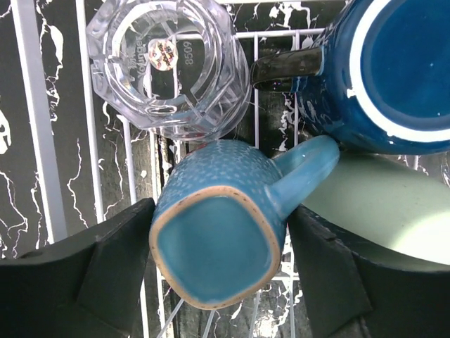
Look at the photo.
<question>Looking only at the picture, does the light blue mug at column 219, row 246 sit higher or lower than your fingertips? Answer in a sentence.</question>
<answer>The light blue mug at column 219, row 246 is lower in the picture.</answer>
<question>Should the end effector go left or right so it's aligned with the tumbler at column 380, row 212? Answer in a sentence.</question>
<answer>Measured against the claw, the tumbler at column 380, row 212 lies right.</answer>
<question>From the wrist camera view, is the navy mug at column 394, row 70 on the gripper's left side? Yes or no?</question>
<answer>no</answer>
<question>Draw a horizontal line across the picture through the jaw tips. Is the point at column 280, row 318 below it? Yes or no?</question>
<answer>Yes.</answer>
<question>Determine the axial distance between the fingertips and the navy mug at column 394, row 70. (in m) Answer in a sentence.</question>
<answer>Projected onto the approach axis, the distance from the fingertips to the navy mug at column 394, row 70 comes to 0.026 meters.</answer>
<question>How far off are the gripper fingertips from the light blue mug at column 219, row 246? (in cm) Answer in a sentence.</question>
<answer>The distance separating the light blue mug at column 219, row 246 from the fingertips is 4.1 centimeters.</answer>
